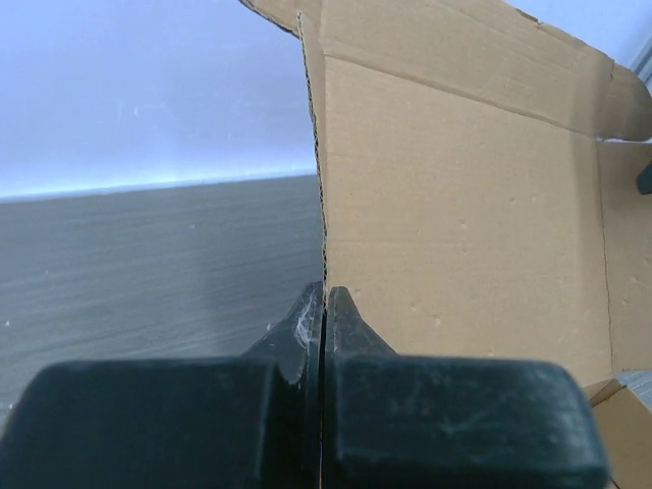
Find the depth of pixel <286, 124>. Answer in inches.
19.0
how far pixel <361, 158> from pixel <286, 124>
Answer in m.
0.323
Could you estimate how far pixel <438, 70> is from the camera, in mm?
211
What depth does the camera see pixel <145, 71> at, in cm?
38.5
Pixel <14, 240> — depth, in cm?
36.4
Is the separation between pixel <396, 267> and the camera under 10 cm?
No.
